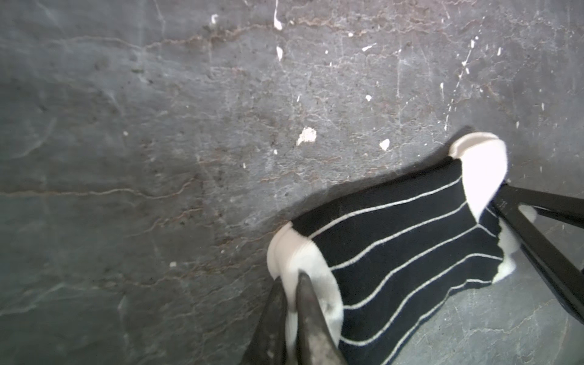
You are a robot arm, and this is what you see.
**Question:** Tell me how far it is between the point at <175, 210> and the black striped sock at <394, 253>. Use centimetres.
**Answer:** around 11.4 centimeters

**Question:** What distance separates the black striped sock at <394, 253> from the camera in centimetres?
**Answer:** around 11.5 centimeters

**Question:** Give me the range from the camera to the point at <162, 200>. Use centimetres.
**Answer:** around 8.0 centimeters

